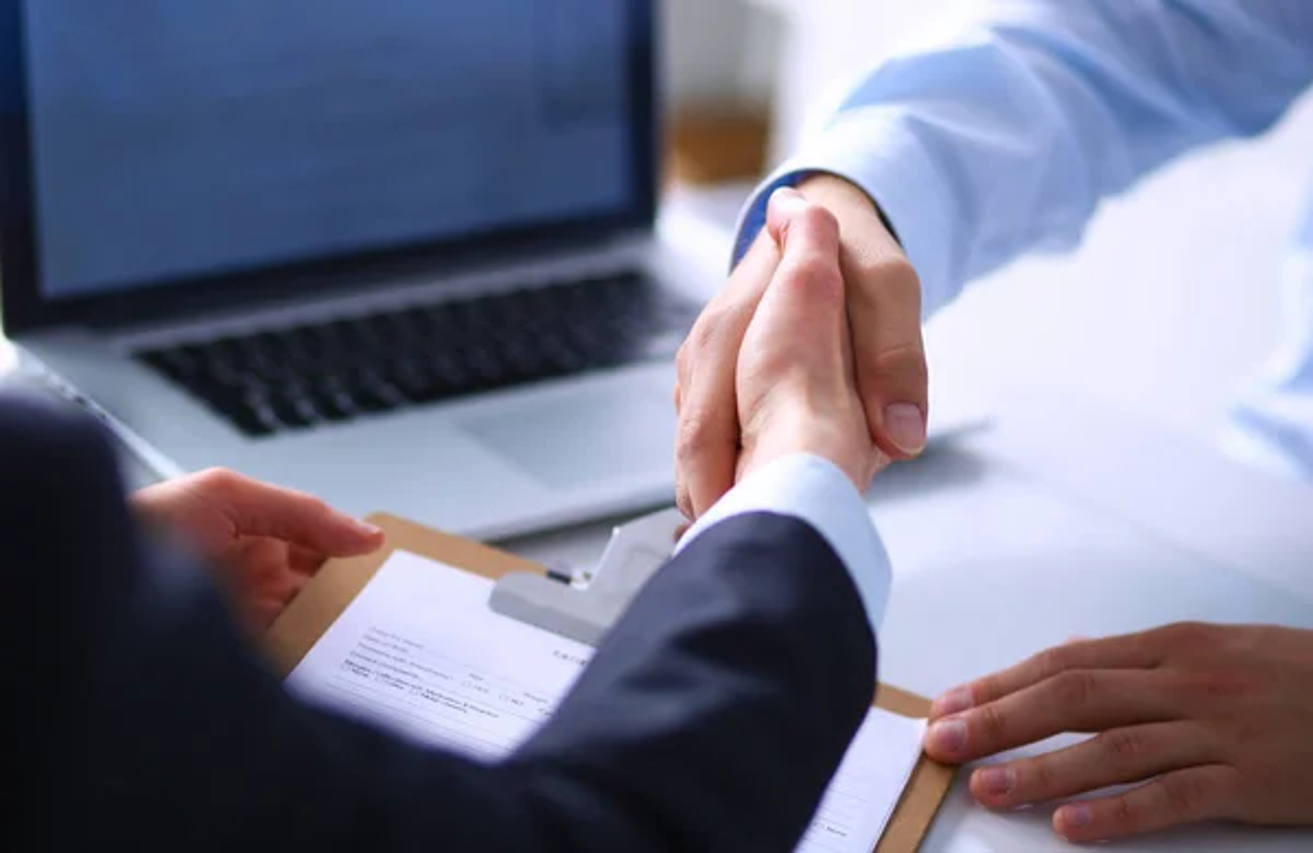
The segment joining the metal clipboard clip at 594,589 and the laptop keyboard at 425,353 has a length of 25 cm.
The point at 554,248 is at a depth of 124 cm.
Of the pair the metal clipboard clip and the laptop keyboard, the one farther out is the laptop keyboard.
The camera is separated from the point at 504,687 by 85 cm.
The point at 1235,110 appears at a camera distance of 119 cm.
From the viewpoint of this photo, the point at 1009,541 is 101 cm away.
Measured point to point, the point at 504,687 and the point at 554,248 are 43 cm apart.
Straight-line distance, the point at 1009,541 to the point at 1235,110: 31 cm.
